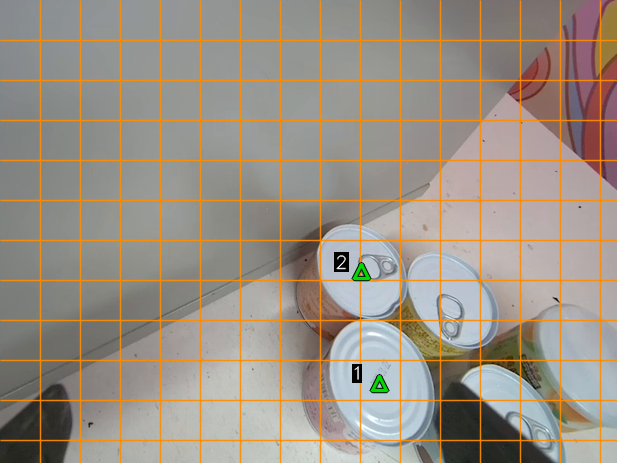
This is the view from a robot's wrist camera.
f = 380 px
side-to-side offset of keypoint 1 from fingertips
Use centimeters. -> 8.7 to the right
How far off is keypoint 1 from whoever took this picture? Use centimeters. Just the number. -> 25.3
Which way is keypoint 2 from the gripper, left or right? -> right
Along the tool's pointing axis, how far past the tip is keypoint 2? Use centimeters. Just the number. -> 17.8
